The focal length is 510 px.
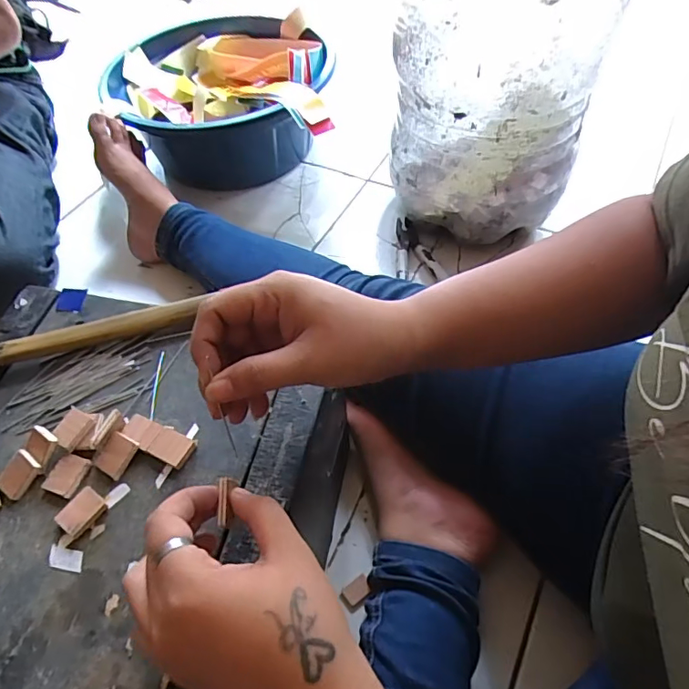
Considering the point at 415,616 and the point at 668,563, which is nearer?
the point at 668,563

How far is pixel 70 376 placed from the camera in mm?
367

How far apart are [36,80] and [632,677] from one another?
3.514 ft

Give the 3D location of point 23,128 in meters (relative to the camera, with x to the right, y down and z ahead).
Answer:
(-0.489, -0.329, 0.760)

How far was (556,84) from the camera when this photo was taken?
510mm

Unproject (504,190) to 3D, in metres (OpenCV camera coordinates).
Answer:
(0.201, -0.195, 0.638)

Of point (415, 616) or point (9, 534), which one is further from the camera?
point (415, 616)

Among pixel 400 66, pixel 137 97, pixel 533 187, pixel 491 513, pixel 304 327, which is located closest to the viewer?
pixel 304 327

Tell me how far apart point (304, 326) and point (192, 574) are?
122mm

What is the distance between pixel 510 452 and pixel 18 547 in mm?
357

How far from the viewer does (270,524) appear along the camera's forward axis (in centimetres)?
24.5

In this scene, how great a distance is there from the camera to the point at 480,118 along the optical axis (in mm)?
545

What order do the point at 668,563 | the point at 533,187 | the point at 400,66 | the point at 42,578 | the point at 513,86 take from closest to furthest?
the point at 668,563
the point at 42,578
the point at 513,86
the point at 400,66
the point at 533,187

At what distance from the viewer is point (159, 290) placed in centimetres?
70.5

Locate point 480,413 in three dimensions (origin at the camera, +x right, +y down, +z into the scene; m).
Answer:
(0.114, 0.058, 0.427)

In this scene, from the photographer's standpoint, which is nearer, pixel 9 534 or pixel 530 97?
pixel 9 534

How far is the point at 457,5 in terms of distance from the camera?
0.49m

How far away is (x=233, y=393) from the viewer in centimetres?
25.1

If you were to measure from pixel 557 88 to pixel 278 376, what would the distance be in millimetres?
457

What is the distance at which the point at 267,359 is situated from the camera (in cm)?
25.0

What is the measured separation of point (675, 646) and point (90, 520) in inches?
11.53

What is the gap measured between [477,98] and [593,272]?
0.32 m

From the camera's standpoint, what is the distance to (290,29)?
861 mm
